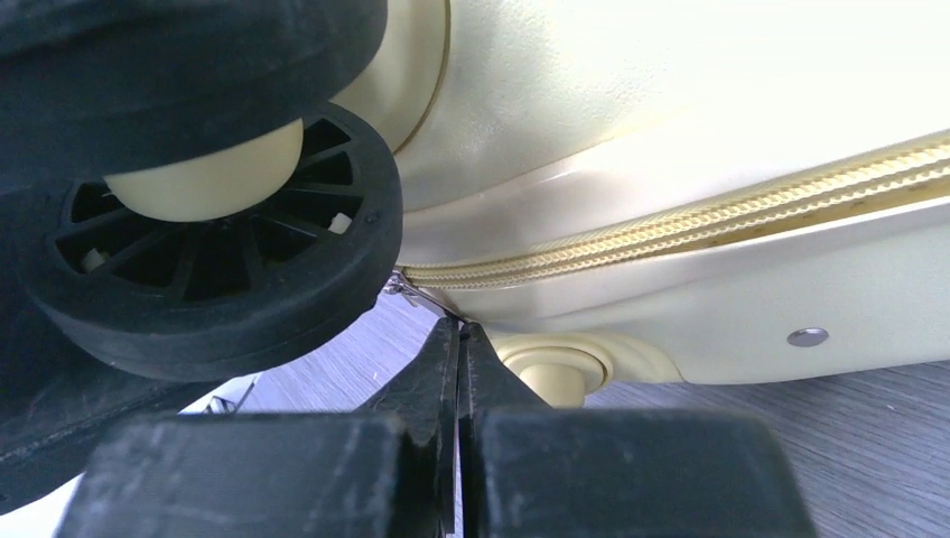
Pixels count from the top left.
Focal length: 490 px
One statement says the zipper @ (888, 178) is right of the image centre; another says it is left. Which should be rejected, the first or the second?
The second
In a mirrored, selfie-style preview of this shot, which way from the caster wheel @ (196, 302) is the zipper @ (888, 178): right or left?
Left
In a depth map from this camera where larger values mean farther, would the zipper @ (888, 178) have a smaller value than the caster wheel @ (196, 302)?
No
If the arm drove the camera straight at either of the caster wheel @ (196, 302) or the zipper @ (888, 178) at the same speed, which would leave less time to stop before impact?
The caster wheel
